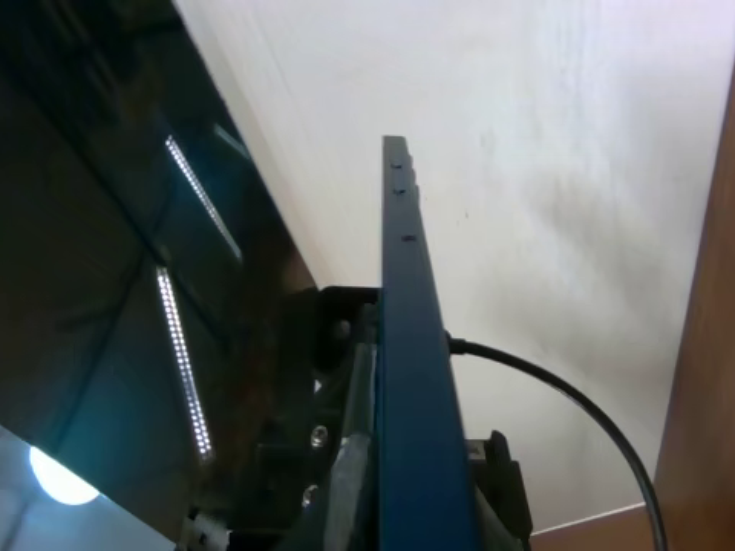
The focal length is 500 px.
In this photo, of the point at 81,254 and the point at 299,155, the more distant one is the point at 81,254.
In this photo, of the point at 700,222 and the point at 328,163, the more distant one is the point at 700,222.
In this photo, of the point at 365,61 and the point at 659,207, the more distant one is the point at 659,207.
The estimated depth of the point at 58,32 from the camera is 0.593m.
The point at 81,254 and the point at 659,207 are 0.712m apart.
